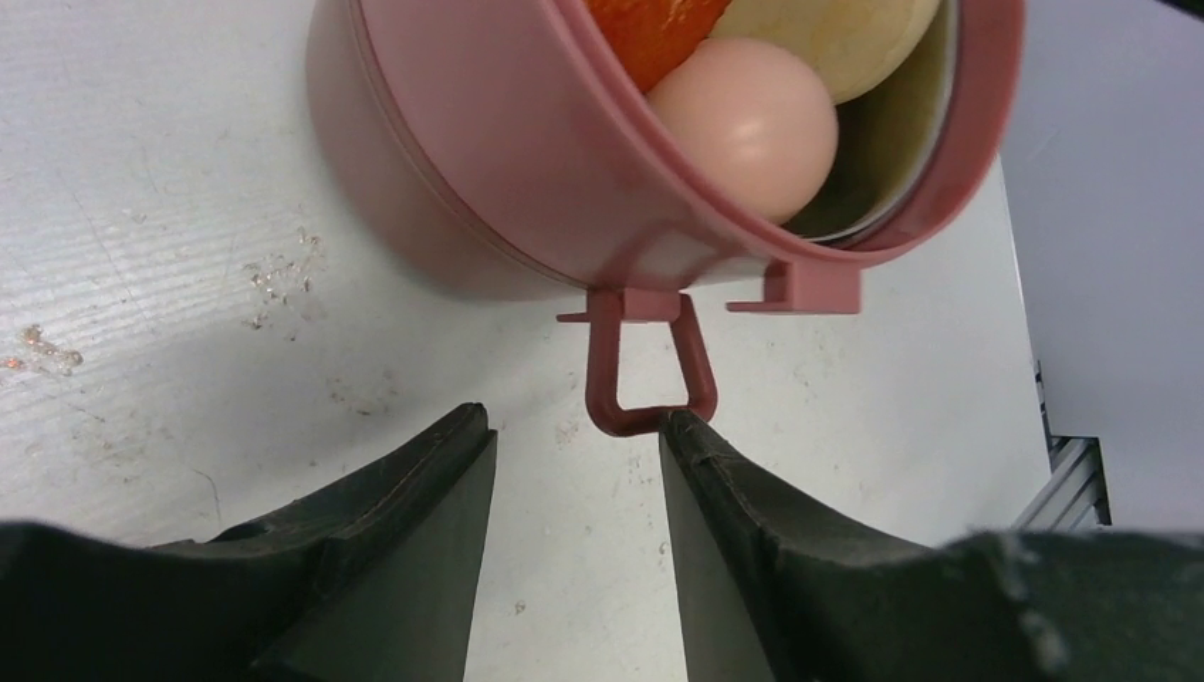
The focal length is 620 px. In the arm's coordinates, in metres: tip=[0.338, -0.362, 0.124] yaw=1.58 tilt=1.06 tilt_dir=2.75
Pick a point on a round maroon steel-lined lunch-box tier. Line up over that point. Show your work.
Round maroon steel-lined lunch-box tier: pixel (516, 174)
Where the gripper would land: (431, 402)
Gap right in the picture: about -0.029 m, after correcting for the viewing angle (in raw pixels, the point is right of the landing spot)
Gap up in the picture: about 0.049 m
Picture right, in the arm's axes = (cos(yaw), sin(yaw)) = (cos(1.58), sin(1.58)) = (-0.009, 1.000)
Picture up, in the arm's axes = (-sin(yaw), cos(yaw)) = (-1.000, -0.009)
Move = gap right * picture right + gap up * picture up = -0.029 * (-0.009, 1.000) + 0.049 * (-1.000, -0.009) = (-0.049, -0.029) m
New position = tip + move = (0.338, -0.362) + (-0.049, -0.029) = (0.289, -0.391) m
Distance to move = sqrt((-0.049)^2 + (-0.029)^2) = 0.057 m
Lined up before the move (within 0.02 m)? 0.057 >= 0.02, so no
